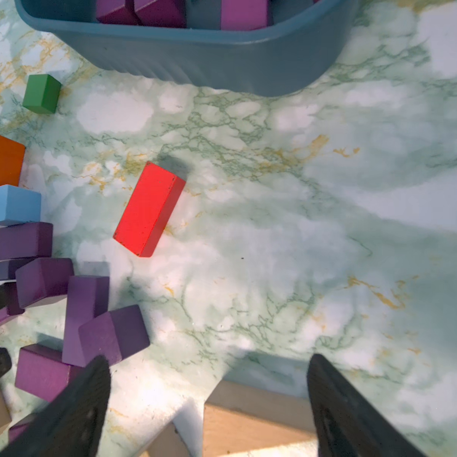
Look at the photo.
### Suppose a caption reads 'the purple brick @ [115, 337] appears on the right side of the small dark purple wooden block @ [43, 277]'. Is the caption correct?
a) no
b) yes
b)

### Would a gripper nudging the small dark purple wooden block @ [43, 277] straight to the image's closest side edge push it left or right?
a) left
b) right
a)

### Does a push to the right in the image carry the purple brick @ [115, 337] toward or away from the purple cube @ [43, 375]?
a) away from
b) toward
a)

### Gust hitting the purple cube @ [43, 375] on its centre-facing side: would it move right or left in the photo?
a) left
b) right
a)

